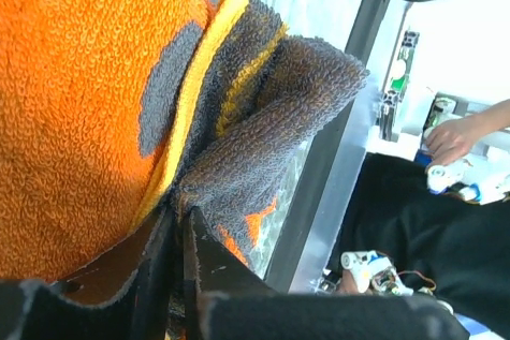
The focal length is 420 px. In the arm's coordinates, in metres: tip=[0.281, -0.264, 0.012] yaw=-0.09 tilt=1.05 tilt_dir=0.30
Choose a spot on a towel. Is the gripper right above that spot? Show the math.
Towel: at (52, 88)
Where the gripper would land: (173, 210)
Gap right in the image ≈ -0.044 m
Gap up in the image ≈ 0.060 m
Image right, in the arm's axes = (cos(yaw), sin(yaw)) = (cos(-0.09), sin(-0.09)) = (0.996, -0.090)
Image up, in the arm's axes = (-sin(yaw), cos(yaw)) = (0.090, 0.996)
Move = gap right × image right + gap up × image up = -0.044 × (0.996, -0.090) + 0.060 × (0.090, 0.996) = (-0.038, 0.064) m
New position = tip + move = (0.281, -0.264) + (-0.038, 0.064) = (0.243, -0.200) m
Length of the move = √((-0.038)² + 0.064²) = 0.074 m
Lined up (within 0.02 m)? 0.074 ≥ 0.02, so no
